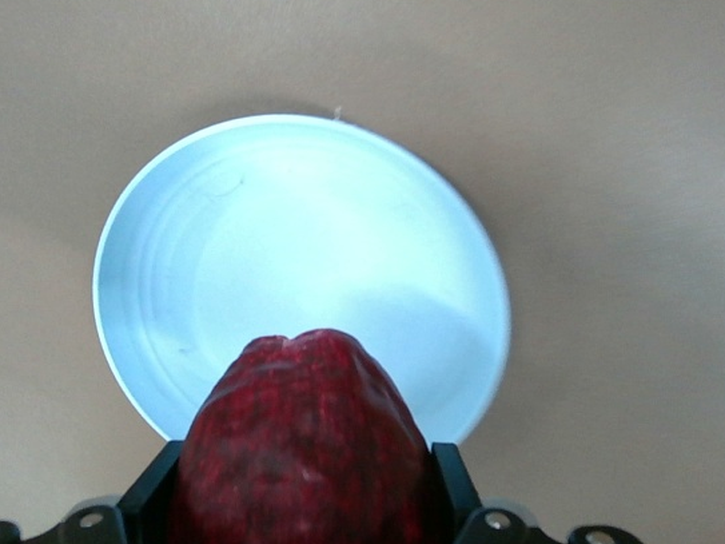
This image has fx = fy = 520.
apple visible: True
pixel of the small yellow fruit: Not in this picture
